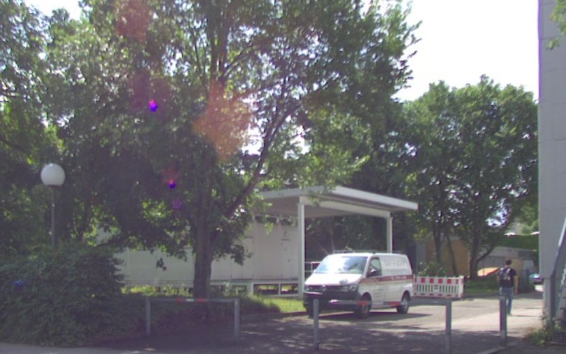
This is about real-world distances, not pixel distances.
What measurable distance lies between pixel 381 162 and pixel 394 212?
652 centimetres

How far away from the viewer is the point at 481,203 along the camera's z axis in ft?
143

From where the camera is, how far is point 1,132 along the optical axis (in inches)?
840

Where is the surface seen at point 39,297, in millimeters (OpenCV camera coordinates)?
(-5264, 2500, 14028)

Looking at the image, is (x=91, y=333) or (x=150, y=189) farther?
(x=150, y=189)

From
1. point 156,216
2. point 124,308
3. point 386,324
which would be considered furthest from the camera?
point 156,216

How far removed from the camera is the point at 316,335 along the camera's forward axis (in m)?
15.3

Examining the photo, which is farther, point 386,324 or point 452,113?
point 452,113

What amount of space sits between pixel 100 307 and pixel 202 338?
2.42m

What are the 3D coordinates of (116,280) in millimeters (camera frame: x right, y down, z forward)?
(-3566, 2125, 14132)

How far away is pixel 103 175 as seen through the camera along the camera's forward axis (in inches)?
685

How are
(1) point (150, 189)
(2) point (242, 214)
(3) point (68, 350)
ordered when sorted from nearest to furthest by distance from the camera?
1. (3) point (68, 350)
2. (1) point (150, 189)
3. (2) point (242, 214)

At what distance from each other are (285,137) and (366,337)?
650 centimetres

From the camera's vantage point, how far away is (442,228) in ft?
172

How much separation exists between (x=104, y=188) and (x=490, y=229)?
1517 inches

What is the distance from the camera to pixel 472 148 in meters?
47.0

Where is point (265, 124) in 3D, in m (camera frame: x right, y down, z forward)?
(-0.55, -1.43, 19.76)

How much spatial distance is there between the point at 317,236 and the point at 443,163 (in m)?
8.71

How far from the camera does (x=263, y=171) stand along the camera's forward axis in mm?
18611

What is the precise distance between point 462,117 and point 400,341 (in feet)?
110

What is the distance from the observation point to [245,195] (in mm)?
17990

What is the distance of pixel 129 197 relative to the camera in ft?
53.8

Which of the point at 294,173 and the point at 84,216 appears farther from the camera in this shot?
the point at 294,173
